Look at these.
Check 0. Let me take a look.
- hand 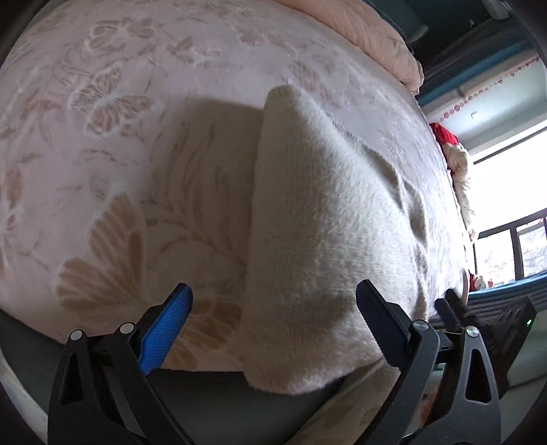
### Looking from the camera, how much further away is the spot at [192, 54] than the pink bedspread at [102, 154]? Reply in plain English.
Measured from the camera, the spot at [192, 54] sits behind the pink bedspread at [102, 154] by 7.5 centimetres.

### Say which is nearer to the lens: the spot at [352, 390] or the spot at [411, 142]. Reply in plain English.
Of the spot at [352, 390] and the spot at [411, 142], the shallower in depth is the spot at [352, 390].

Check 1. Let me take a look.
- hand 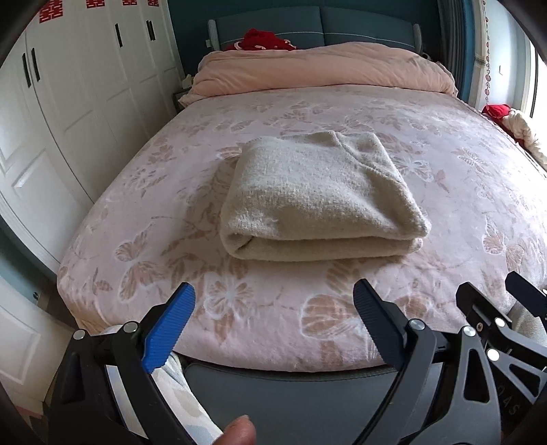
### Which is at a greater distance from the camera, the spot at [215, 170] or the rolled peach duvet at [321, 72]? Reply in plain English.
Comparing the spot at [215, 170] with the rolled peach duvet at [321, 72], the object at greater depth is the rolled peach duvet at [321, 72].

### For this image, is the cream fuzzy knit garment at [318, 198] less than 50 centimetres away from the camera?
yes

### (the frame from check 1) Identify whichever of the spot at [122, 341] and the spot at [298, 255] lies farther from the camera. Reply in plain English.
As for the spot at [122, 341] and the spot at [298, 255], the farther away is the spot at [298, 255].

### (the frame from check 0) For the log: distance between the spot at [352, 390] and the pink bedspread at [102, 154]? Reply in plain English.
The distance of the spot at [352, 390] from the pink bedspread at [102, 154] is about 34.6 centimetres.

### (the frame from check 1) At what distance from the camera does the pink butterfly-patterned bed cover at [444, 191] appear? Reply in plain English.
The estimated depth of the pink butterfly-patterned bed cover at [444, 191] from the camera is 28.9 centimetres.

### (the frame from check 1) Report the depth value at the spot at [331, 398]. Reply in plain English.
Along the camera's viewing axis, the spot at [331, 398] is 15.3 centimetres out.

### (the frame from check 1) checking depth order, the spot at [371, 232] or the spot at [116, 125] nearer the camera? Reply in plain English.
Comparing how far the spot at [371, 232] and the spot at [116, 125] are from the camera, the nearer is the spot at [371, 232].

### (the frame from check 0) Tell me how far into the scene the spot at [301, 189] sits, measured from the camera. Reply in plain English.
In camera coordinates, the spot at [301, 189] has a depth of 13.1 centimetres.

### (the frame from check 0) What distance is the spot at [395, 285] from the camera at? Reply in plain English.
From where the picture was taken, the spot at [395, 285] is about 14.3 centimetres away.

